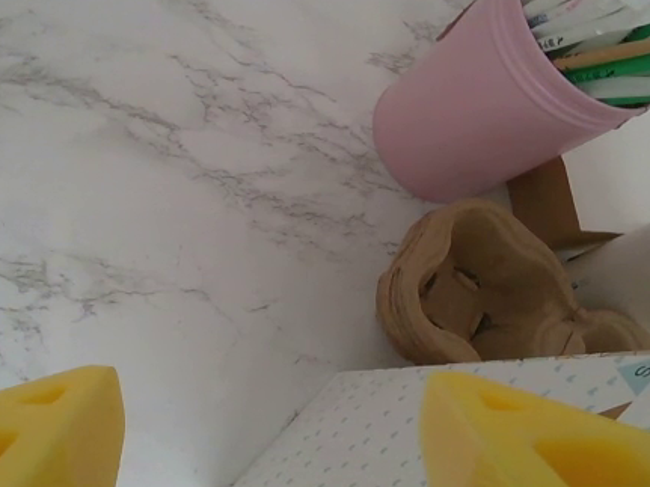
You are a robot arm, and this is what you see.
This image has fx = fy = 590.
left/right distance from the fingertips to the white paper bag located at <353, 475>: 1.3 inches to the right
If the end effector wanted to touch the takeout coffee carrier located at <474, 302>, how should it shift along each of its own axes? 5.1 inches to the right / 6.3 inches down / 9.4 inches forward
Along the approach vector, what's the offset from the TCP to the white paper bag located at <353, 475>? 3.6 inches
